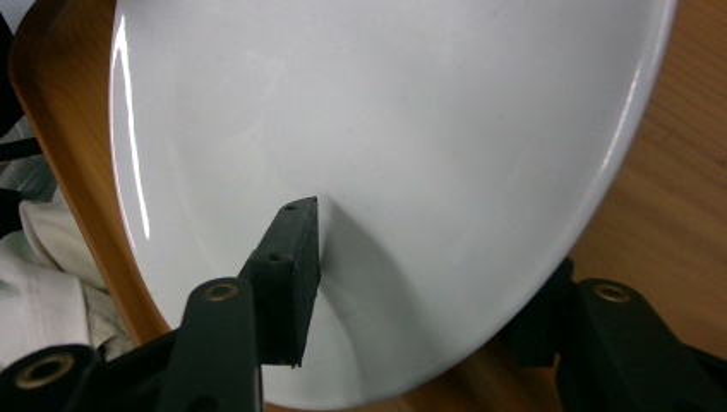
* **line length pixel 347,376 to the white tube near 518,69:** white tube not visible
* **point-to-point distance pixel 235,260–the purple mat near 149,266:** not in view
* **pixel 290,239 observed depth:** 75 mm
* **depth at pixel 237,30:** 135 mm
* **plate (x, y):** 386,129
